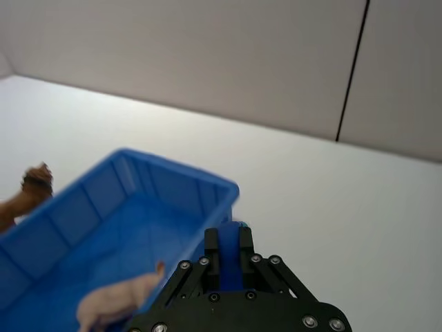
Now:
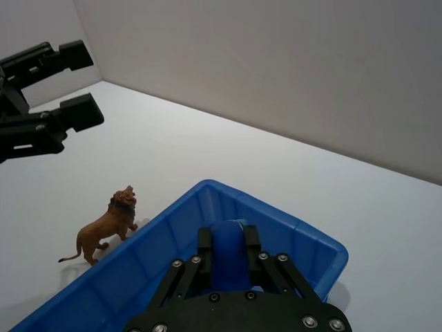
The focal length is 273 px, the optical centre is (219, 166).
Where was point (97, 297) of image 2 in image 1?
[11, 264]
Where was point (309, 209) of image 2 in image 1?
[221, 170]
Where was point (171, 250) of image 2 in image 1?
[92, 216]
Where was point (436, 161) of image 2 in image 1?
[320, 120]
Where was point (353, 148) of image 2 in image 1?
[258, 117]
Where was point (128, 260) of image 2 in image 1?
[44, 226]
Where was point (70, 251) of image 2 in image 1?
out of view
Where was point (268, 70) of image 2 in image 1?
[178, 51]
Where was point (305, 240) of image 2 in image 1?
[207, 185]
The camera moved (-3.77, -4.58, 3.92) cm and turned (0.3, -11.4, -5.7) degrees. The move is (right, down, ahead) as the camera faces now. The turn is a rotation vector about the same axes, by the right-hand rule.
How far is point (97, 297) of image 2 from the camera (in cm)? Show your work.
Same point in image 1: (11, 264)
Lens distortion: small
Without the rotation = (11, 264) rotated by (-0.3, 11.4, 5.7) degrees = (79, 238)
Parallax in y = 238 - 297 = -59 px
Pixels from centre = 238 - 166 = 72 px
Depth = (focal length · move down - pixels from centre · move ahead) / parallax = (273 · (-4.58) - 72 · 3.92) / (-59) = (-1250.34 - 282.24) / (-59) = -1532.58 / (-59) = 26.0 cm
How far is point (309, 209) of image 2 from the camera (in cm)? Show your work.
Same point in image 1: (221, 170)
Lens distortion: small
Without the rotation = (221, 170) rotated by (-0.3, 11.4, 5.7) degrees = (276, 174)
Parallax in y = 174 - 209 = -35 px
Pixels from centre = 174 - 166 = 8 px
Depth = (focal length · move down - pixels from centre · move ahead) / parallax = (273 · (-4.58) - 8 · 3.92) / (-35) = (-1250.34 - 31.36) / (-35) = -1281.7 / (-35) = 36.6 cm
